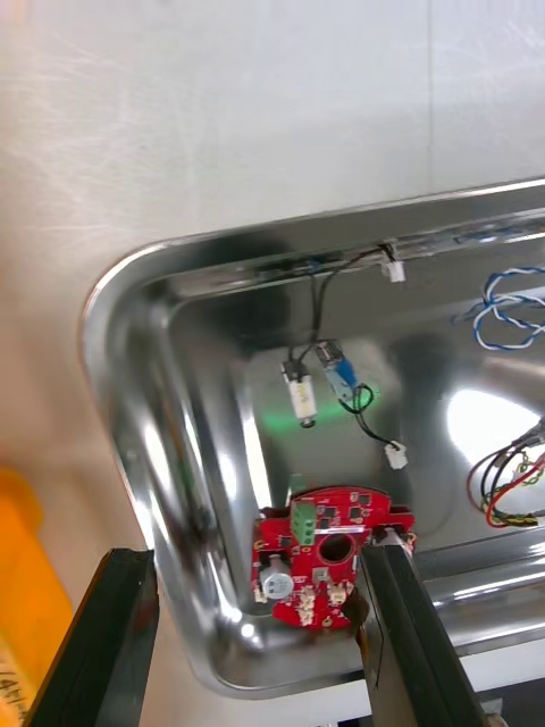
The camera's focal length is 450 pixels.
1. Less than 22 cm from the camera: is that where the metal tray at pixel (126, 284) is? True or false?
True
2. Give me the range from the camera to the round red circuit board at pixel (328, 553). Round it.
About 24 cm from the camera.
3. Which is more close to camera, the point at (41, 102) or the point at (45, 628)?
The point at (41, 102), I think.
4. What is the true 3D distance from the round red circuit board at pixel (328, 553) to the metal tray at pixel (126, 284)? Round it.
roughly 18 cm
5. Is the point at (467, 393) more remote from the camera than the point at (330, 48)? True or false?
True
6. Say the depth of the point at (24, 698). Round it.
Its depth is about 17 cm.
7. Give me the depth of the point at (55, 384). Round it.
It's 20 cm away.
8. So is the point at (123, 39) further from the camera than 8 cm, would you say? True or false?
True
